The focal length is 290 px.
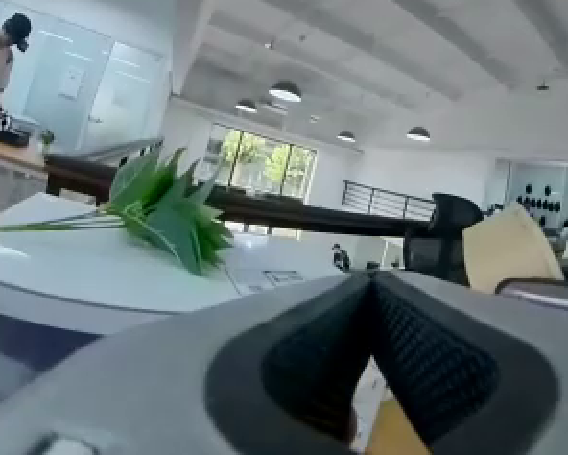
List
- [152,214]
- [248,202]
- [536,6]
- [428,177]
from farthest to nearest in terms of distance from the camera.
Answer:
[428,177]
[536,6]
[248,202]
[152,214]

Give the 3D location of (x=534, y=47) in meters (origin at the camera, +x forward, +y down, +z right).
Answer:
(2.495, -2.377, 3.475)

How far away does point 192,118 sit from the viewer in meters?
5.908

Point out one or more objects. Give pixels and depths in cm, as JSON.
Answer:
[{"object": "container", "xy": [509, 248], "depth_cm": 12.2}]

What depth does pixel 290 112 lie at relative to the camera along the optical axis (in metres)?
6.290

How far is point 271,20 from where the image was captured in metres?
4.035

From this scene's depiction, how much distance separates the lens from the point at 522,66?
3.087m

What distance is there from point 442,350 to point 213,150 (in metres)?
6.496

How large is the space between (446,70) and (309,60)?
2.629 meters

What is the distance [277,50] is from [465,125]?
4228 millimetres

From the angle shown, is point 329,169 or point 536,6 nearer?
point 536,6

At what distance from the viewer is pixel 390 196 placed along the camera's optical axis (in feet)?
20.679

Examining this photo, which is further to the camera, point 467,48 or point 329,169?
point 329,169

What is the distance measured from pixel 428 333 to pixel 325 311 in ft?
0.101

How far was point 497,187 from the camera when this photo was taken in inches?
208.40

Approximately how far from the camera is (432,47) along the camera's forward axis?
350.4 cm

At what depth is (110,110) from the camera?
4.288 m

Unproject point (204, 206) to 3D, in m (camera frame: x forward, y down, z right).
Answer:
(0.322, -0.020, -0.085)
